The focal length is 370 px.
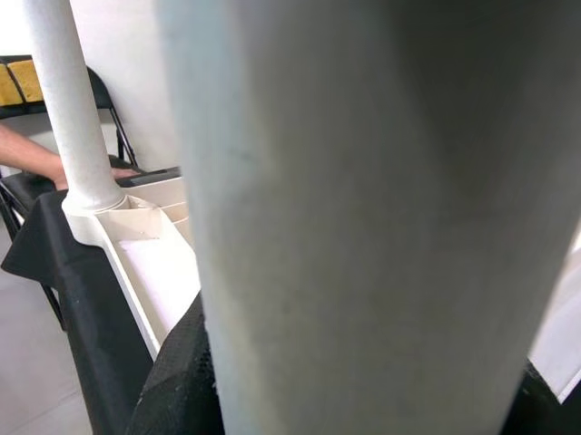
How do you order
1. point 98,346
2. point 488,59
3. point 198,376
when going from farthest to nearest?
point 98,346 > point 198,376 > point 488,59

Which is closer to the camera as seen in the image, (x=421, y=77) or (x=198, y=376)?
(x=421, y=77)

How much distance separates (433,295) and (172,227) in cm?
29.1

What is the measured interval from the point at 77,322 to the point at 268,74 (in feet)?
0.933

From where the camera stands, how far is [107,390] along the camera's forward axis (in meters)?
0.229

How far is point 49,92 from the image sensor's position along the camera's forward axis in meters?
0.282

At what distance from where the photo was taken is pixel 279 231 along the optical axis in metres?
0.051

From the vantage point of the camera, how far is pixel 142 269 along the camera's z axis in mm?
285

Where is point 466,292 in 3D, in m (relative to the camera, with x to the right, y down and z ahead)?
(0.026, 0.012, 0.054)

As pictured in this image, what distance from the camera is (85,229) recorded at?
1.080ft

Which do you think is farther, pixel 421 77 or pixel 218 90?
pixel 218 90

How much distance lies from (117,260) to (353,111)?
0.287 metres

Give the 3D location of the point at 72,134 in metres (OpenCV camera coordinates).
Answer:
(-0.179, -0.066, 0.299)

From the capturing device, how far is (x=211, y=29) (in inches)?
2.84

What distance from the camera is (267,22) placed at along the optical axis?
4.6 centimetres

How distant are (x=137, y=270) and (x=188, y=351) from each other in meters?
0.241

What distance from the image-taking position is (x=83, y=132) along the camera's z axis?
1.003ft

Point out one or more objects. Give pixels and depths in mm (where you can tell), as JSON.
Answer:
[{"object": "black folding chair", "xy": [101, 90]}, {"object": "leg", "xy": [363, 217], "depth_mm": 49}]
